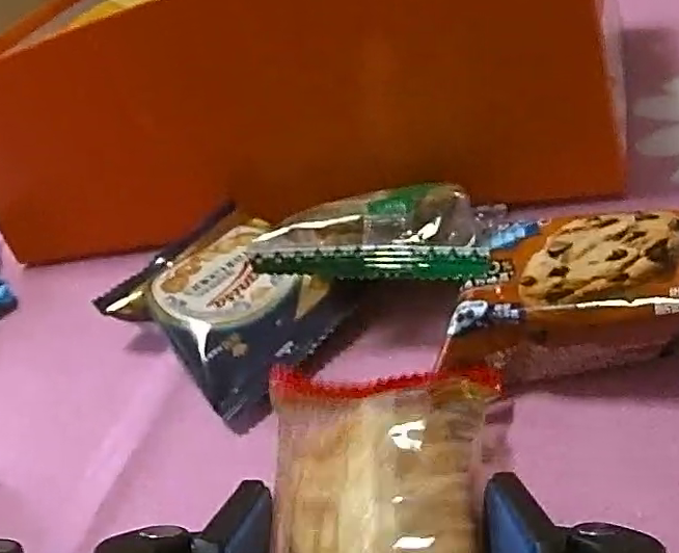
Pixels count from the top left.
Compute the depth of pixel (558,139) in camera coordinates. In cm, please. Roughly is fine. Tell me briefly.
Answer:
Close to 24 centimetres.
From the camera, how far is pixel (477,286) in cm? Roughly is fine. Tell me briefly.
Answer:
Somewhere near 20 centimetres.
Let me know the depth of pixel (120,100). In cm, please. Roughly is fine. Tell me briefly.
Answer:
It's about 28 centimetres away.
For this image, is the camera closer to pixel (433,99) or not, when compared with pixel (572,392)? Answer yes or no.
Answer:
No.
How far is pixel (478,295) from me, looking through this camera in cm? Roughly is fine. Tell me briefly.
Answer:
Estimated at 20 centimetres.
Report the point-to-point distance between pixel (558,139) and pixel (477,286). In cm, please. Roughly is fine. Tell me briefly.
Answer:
Just about 7 centimetres.
